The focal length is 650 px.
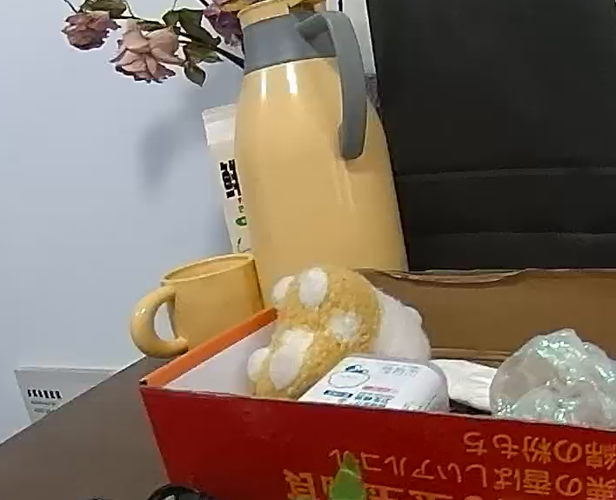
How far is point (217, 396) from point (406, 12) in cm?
48.0

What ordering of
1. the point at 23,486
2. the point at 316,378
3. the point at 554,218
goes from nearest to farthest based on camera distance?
the point at 316,378 < the point at 23,486 < the point at 554,218

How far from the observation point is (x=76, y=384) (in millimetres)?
1201

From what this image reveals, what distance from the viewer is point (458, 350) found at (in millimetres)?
473

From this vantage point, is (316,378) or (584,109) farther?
(584,109)

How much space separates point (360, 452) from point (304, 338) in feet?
0.395

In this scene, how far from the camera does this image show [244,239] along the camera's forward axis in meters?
0.688

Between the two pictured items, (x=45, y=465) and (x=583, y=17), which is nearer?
(x=45, y=465)

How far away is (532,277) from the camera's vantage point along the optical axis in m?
0.432

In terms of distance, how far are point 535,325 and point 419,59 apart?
0.317 metres

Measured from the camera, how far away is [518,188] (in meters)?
0.601

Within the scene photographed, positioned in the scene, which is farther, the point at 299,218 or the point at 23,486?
the point at 299,218

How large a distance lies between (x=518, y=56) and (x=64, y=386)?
3.443 feet

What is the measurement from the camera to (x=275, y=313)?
0.432 m

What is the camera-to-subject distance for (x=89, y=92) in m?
1.012

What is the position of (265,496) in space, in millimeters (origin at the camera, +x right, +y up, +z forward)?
(-21, -120, 300)

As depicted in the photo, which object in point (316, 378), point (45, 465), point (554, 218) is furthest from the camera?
point (554, 218)

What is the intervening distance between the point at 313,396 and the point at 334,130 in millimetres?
288

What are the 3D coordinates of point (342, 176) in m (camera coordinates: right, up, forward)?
(0.029, 0.062, 0.545)

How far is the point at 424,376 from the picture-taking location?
1.030ft

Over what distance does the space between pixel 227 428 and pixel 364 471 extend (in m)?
0.074

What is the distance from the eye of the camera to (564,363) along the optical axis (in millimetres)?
247

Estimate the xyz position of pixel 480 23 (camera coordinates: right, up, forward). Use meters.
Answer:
(0.163, 0.227, 0.590)
